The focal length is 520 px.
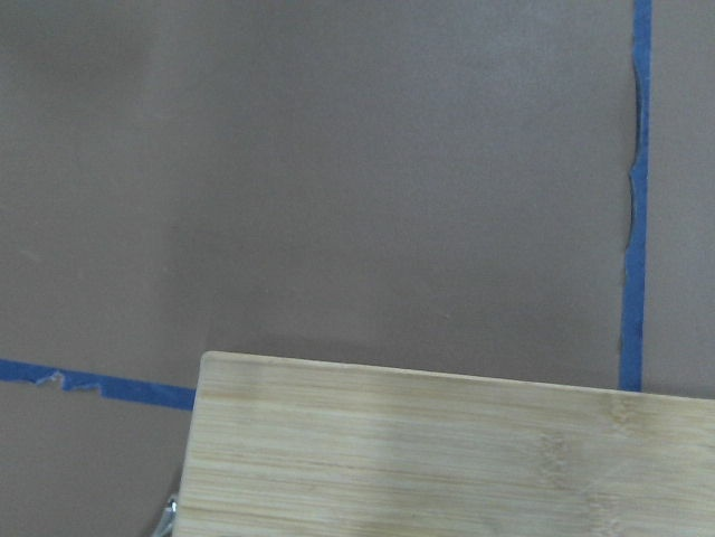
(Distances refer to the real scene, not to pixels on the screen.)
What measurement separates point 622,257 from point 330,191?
15.0 centimetres

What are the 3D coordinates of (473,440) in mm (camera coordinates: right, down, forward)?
(49, 75, 223)

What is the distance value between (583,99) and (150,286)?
0.806 feet

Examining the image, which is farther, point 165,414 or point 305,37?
point 305,37

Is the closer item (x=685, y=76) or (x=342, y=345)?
(x=342, y=345)

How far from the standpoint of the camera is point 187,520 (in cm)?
21.9

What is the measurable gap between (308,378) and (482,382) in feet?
0.252

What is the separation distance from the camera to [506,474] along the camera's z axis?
22.0 centimetres

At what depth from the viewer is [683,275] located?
0.826ft

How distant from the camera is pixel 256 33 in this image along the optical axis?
0.950ft

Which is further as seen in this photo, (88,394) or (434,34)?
(434,34)

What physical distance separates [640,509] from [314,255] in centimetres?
18.3

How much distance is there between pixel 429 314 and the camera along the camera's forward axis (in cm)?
25.2

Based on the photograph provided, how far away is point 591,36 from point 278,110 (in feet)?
0.576

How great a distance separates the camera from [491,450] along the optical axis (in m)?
0.222

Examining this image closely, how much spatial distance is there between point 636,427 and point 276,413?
0.512 feet

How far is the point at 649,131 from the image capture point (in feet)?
0.882

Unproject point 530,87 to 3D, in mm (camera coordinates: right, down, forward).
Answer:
(92, -96, 277)

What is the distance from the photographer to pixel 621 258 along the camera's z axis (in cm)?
25.5

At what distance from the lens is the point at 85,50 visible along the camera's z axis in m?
0.291

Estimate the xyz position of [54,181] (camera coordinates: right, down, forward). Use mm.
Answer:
(-162, -45, 274)
